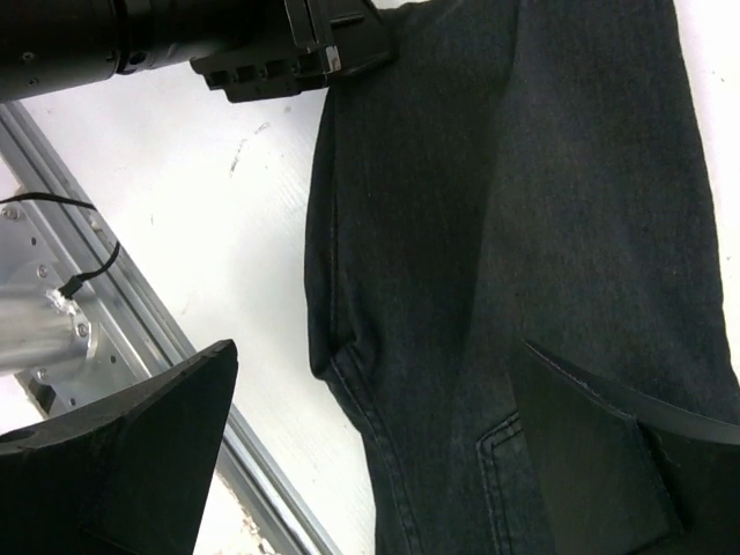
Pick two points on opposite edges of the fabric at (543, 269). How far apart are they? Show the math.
Actual size ≈ 20.5 cm
Edges: (309, 303), (716, 245)
Size in the image = √((716 − 309)² + (303 − 245)²) = 411 px
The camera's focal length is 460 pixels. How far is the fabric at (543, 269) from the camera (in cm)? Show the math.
Depth = focal length × actual size / size in the image = 460 × 20.5 / 411 = 22.9 cm
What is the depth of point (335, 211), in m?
0.259
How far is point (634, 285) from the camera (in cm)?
21.6
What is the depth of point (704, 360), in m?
0.212
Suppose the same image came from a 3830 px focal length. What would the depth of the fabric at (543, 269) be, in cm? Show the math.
Depth = focal length × actual size / size in the image = 3830 × 20.5 / 411 = 191.0 cm
